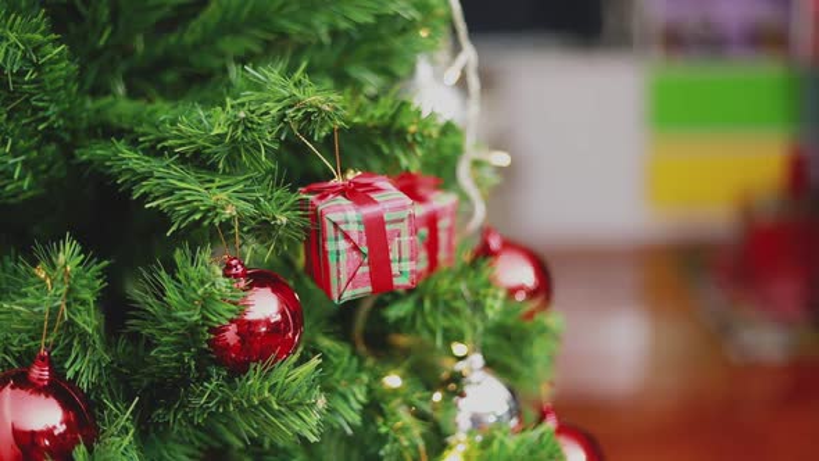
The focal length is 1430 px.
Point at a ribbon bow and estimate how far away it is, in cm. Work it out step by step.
Pixel: (347, 186)
Opposite edges: (303, 192), (389, 181)
Size in pixels = √((389 − 303)² + (192 − 181)²) = 87 px
True size ≈ 4.4 cm
Depth = focal length × true size / size in pixels = 1430 × 4.4 / 87 = 72.3 cm
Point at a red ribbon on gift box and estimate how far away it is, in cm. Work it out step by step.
Pixel: (369, 222)
Opposite edges: (343, 181), (389, 290)
Size in pixels = √((389 − 343)² + (290 − 181)²) = 118 px
True size ≈ 6.0 cm
Depth = focal length × true size / size in pixels = 1430 × 6.0 / 118 = 72.7 cm
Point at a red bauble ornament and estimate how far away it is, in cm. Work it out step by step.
Pixel: (258, 320)
Opposite edges: (245, 371), (271, 272)
Size in pixels = √((271 − 245)² + (371 − 272)²) = 102 px
True size ≈ 5.1 cm
Depth = focal length × true size / size in pixels = 1430 × 5.1 / 102 = 71.5 cm
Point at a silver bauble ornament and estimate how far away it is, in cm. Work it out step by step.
Pixel: (483, 399)
Opposite edges: (464, 360), (496, 424)
Size in pixels = √((496 − 464)² + (424 − 360)²) = 72 px
True size ≈ 4.2 cm
Depth = focal length × true size / size in pixels = 1430 × 4.2 / 72 = 83.4 cm
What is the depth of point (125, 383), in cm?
75.7
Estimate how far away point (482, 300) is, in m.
0.842
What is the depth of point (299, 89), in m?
0.707
